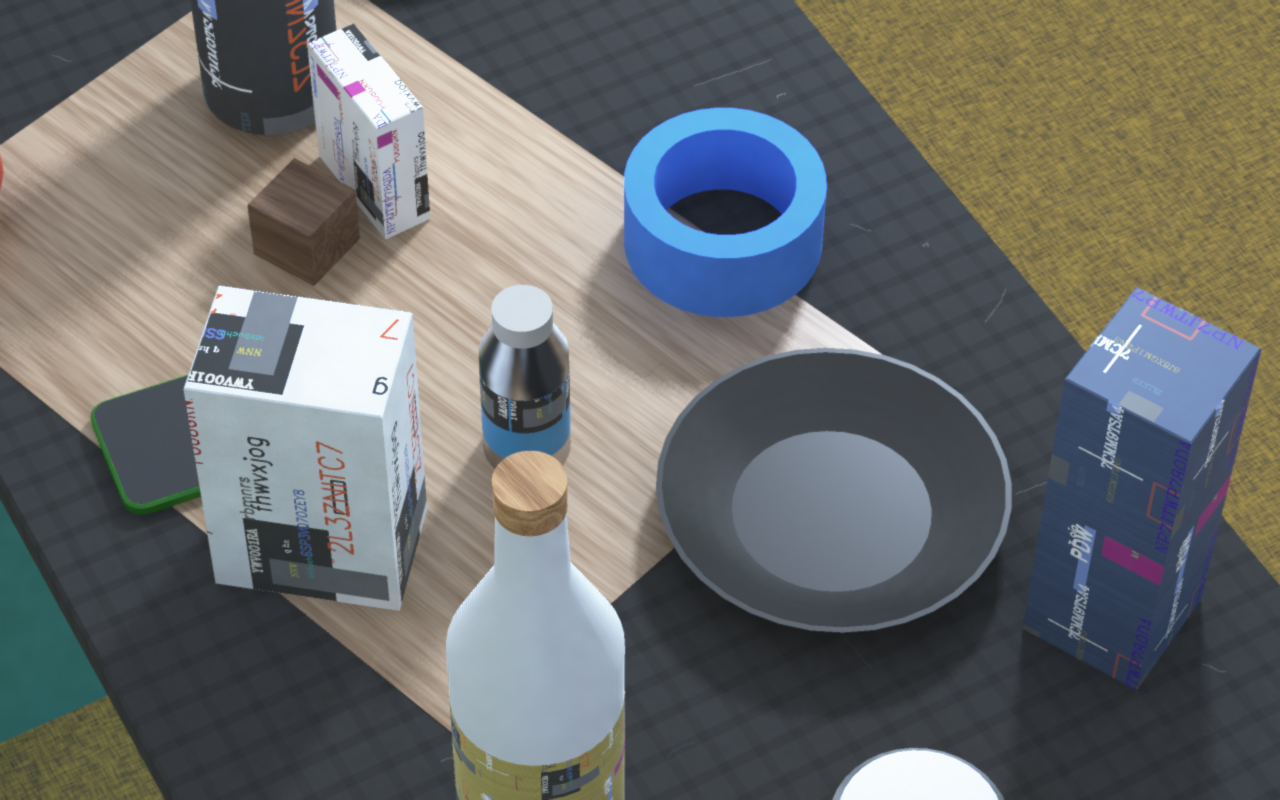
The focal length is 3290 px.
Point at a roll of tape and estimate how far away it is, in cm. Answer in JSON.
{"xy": [729, 164], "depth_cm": 179.3}
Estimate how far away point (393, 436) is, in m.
1.546
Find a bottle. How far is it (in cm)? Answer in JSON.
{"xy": [524, 378], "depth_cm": 162.2}
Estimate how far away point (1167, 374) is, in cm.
147.5
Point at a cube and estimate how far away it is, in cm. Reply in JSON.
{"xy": [304, 221], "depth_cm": 173.8}
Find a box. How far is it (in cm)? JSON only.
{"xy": [1137, 485], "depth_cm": 149.5}
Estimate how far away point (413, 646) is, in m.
1.619
